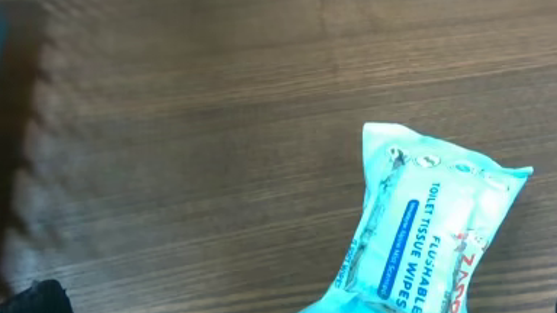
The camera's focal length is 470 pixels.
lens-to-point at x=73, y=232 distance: 24.9cm
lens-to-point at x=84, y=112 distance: 30.0cm
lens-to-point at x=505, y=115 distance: 27.1cm
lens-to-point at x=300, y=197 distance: 25.0cm
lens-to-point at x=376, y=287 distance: 17.4cm
